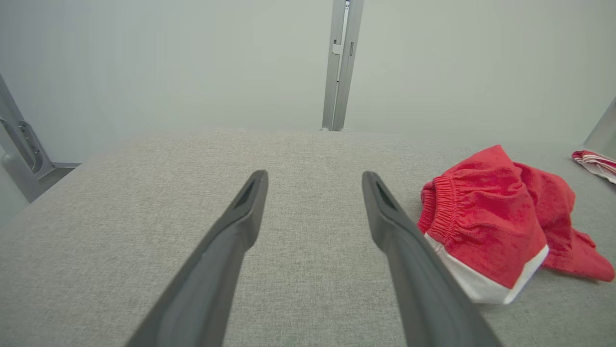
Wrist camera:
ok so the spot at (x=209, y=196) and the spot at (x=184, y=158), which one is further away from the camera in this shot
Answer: the spot at (x=184, y=158)
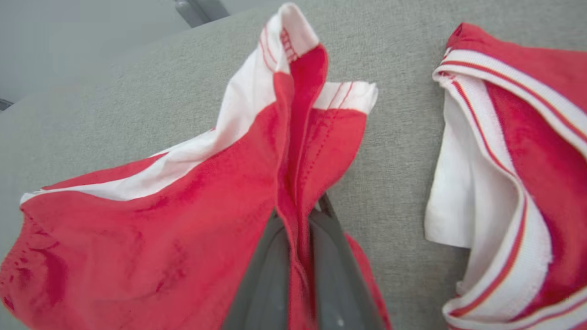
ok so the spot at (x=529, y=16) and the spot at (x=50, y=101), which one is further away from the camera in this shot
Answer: the spot at (x=50, y=101)
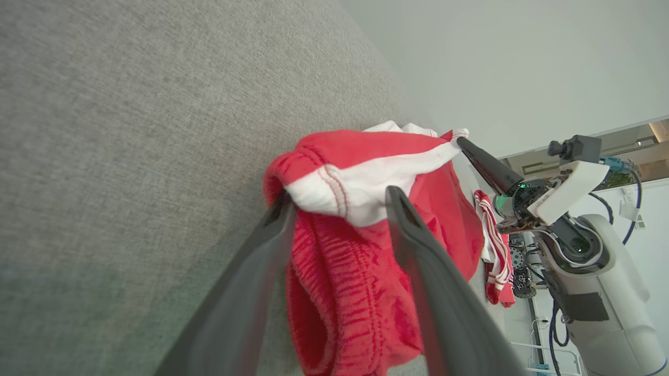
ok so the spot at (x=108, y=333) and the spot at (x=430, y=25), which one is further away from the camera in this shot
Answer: the spot at (x=430, y=25)
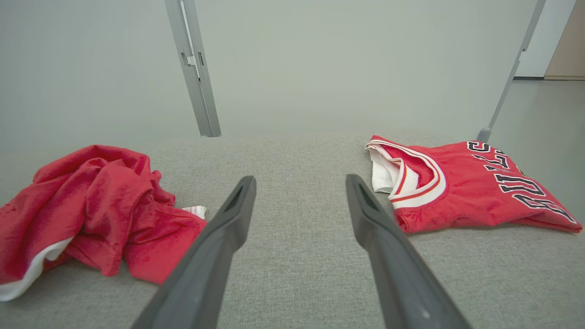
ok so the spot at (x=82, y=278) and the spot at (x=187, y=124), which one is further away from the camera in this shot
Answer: the spot at (x=187, y=124)
